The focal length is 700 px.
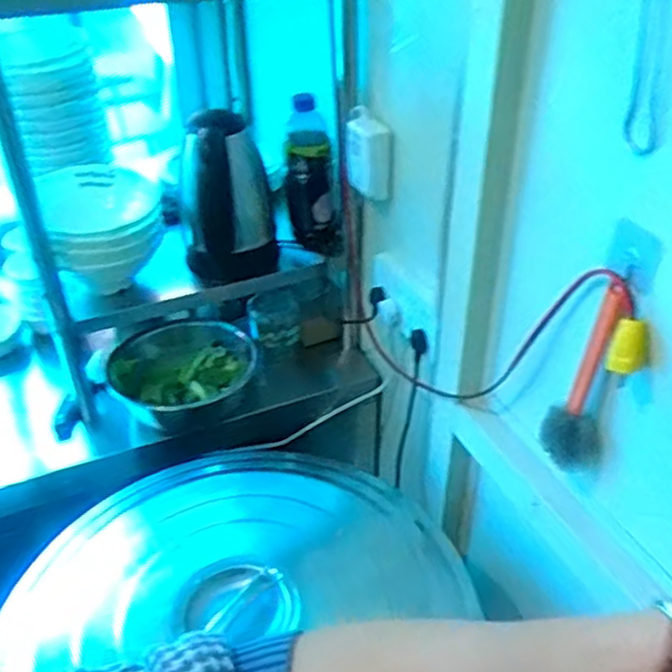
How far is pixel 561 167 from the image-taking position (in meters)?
0.716

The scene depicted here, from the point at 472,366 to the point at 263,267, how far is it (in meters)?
0.398

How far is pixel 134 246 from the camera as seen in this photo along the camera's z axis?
38.91 inches

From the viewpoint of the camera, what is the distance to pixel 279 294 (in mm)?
1164

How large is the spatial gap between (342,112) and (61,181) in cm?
44.2

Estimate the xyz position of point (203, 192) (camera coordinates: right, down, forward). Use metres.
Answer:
(-0.201, -0.218, 1.063)

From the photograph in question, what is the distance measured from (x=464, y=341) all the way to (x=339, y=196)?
374 mm

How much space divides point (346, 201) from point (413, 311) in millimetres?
230

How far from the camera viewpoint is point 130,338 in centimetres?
115.4

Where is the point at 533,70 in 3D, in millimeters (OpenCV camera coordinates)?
(198, -266, 700)

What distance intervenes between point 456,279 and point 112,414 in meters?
0.611

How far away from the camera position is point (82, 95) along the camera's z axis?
47.23 inches

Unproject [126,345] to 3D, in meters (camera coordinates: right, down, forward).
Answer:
(-0.358, 0.016, 1.205)

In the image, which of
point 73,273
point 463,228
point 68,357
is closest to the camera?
point 463,228

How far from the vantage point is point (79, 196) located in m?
1.085

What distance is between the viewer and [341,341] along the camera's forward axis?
1270 mm

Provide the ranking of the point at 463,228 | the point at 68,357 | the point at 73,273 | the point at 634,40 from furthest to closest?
the point at 68,357 > the point at 73,273 > the point at 463,228 > the point at 634,40

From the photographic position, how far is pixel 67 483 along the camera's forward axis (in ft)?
3.502

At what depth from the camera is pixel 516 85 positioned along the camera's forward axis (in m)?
0.720

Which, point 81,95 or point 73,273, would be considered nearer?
point 73,273

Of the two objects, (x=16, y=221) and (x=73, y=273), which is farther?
(x=16, y=221)

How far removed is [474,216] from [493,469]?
14.18 inches

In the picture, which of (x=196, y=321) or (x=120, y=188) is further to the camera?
(x=196, y=321)
